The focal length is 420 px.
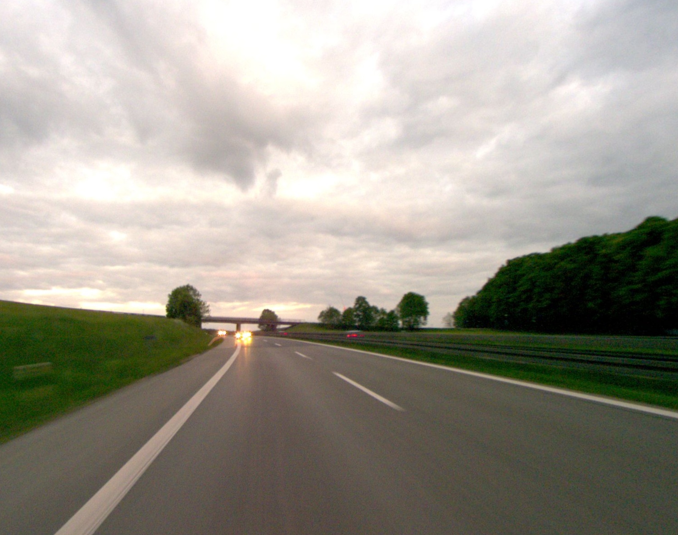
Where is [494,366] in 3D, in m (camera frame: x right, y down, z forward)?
(5.54, 3.69, 16.16)

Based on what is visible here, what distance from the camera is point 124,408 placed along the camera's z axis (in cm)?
817

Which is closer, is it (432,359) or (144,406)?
(144,406)

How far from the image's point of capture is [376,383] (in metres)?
12.0

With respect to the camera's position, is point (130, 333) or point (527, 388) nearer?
point (527, 388)

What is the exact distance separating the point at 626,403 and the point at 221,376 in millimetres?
11012

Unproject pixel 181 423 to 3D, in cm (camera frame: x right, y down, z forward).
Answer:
(-287, 280, 688)

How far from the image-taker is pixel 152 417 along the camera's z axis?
288 inches

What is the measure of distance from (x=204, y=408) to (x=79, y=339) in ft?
35.0

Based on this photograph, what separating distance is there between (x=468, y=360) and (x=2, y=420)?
15757 mm

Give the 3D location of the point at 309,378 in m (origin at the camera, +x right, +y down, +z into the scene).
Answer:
(-1.01, 3.61, 13.24)

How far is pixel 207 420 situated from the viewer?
705 centimetres

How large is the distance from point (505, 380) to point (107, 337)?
17421 mm

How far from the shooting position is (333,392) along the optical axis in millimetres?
10370

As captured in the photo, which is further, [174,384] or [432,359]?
[432,359]

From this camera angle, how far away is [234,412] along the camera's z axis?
781 centimetres

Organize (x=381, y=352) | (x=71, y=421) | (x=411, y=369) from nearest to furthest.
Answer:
(x=71, y=421) < (x=411, y=369) < (x=381, y=352)

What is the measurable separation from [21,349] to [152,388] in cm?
410

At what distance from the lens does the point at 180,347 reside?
27.3m

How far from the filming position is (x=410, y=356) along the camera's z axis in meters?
19.9

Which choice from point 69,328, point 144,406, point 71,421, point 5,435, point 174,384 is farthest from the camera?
point 69,328

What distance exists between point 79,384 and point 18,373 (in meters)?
1.44

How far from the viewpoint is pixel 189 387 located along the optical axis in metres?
11.4
